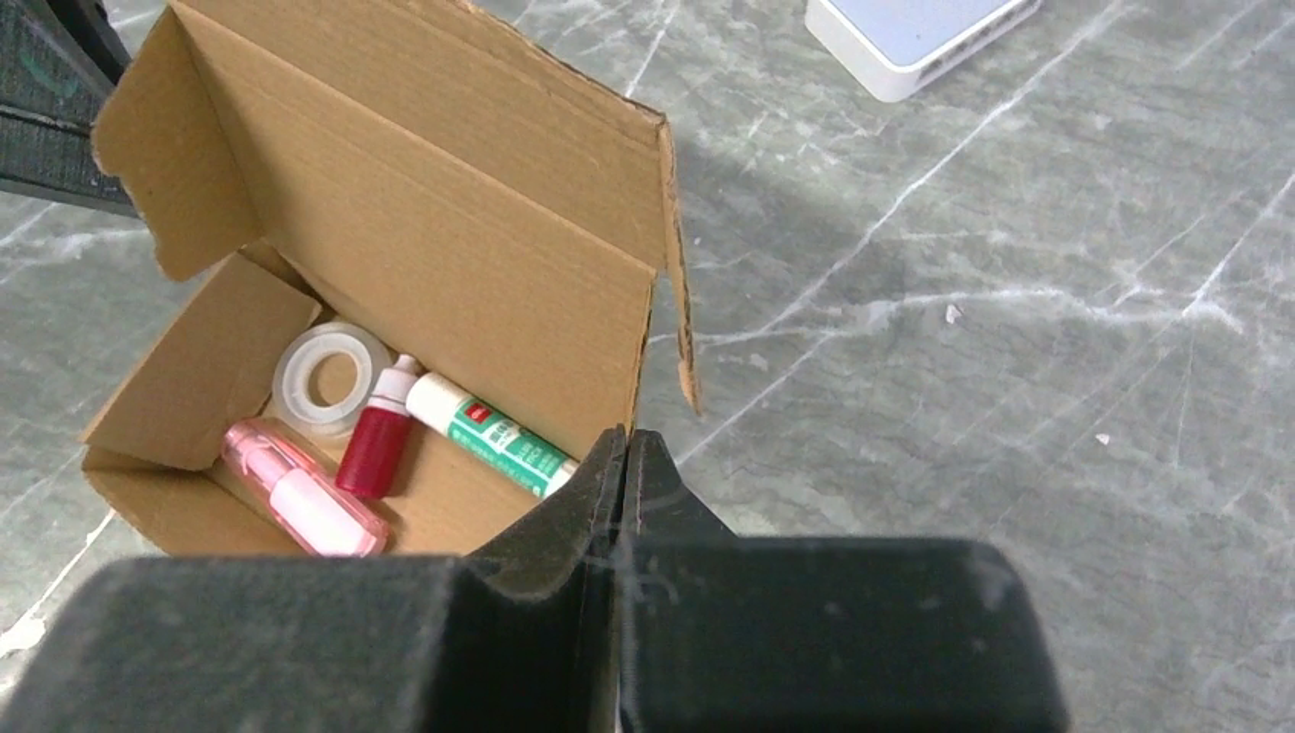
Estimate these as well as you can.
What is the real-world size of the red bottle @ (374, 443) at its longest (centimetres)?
Looks like 5.9 centimetres.
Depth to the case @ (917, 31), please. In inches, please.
Approximately 11.8 inches.
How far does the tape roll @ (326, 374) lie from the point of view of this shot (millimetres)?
Approximately 281 millimetres.
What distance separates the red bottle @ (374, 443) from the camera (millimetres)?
It's roughly 261 millimetres from the lens.
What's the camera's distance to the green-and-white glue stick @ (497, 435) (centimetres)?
24.7 centimetres.
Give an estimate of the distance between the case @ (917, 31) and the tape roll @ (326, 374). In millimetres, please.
approx 303 millimetres
